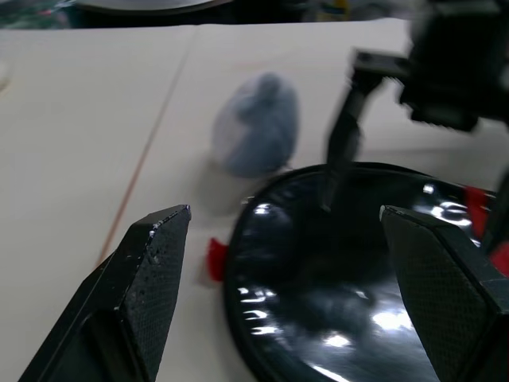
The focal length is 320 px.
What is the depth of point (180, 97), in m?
0.356
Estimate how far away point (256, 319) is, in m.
0.165
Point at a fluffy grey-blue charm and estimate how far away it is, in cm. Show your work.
Pixel: (255, 133)
Endpoints: (255, 78), (255, 177)
Span in pixels = 177 − 78 = 99 px
Real span ≈ 7.6 cm
Depth = focal length × real span ÷ span in pixels = 320 × 7.6 ÷ 99 = 24.6 cm
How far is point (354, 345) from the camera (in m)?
0.157
